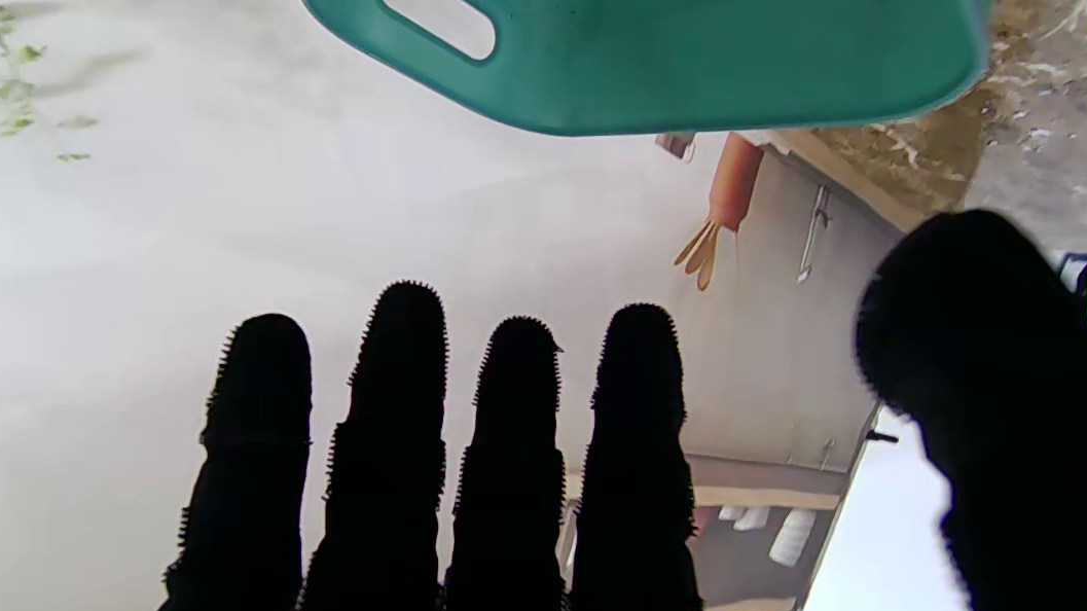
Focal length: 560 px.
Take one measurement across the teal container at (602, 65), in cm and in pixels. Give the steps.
True size ~ 26.7 cm
Edges: (394, 67), (984, 67)
Size in pixels = 984 - 394 = 590 px
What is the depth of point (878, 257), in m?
0.829
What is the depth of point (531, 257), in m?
0.553
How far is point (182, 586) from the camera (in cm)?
8.7
